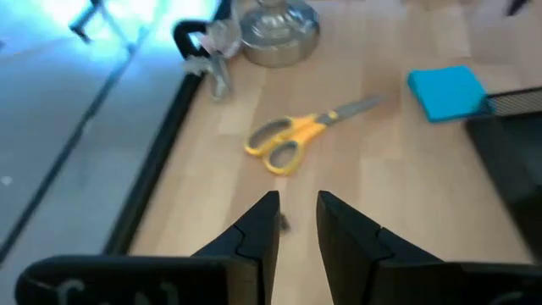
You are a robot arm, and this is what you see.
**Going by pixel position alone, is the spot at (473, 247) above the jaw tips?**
No.

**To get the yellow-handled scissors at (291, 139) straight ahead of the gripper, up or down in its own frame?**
Down.

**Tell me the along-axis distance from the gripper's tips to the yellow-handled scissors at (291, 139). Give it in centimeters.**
23 cm.

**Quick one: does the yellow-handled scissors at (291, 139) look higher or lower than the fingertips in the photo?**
Higher.

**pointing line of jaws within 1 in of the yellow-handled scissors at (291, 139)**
No.

